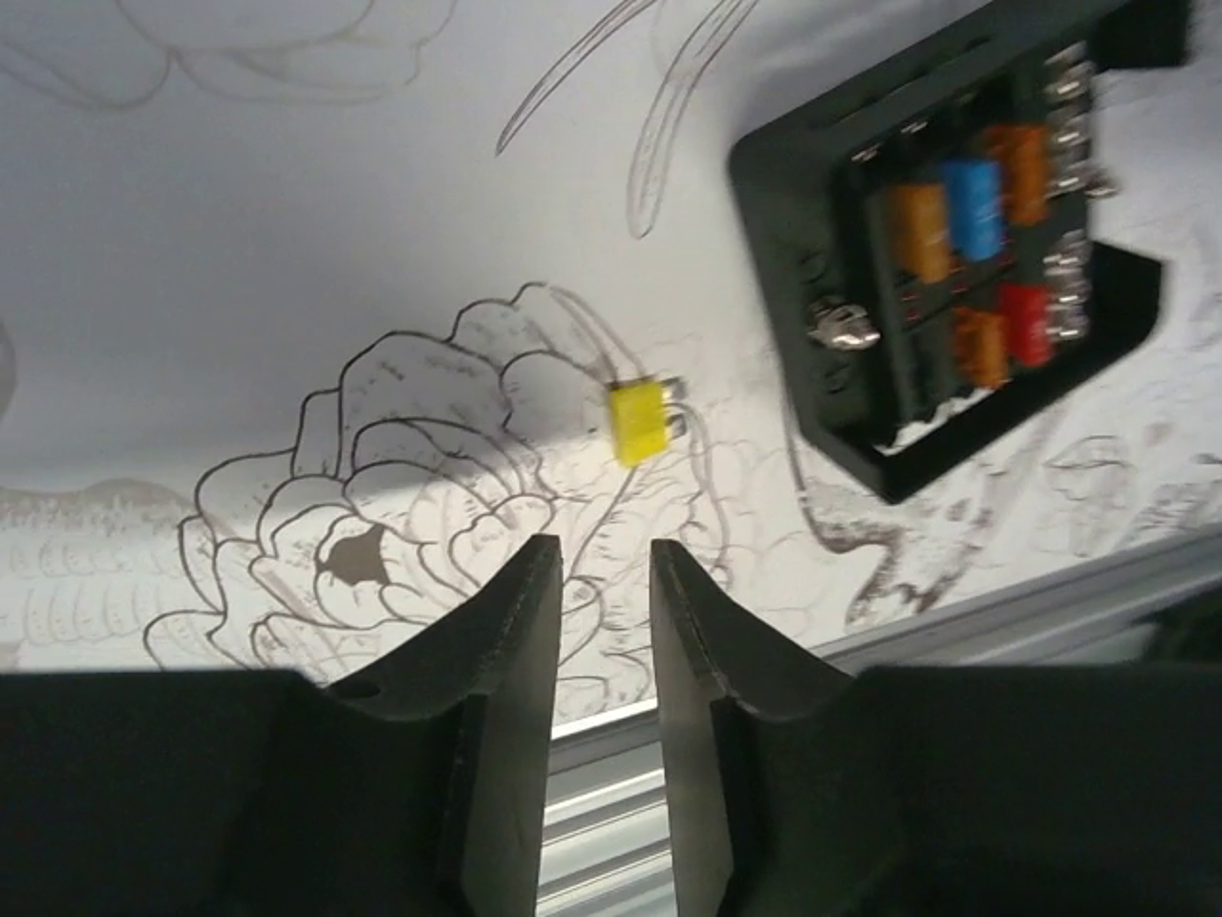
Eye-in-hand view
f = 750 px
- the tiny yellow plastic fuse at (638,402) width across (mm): 13
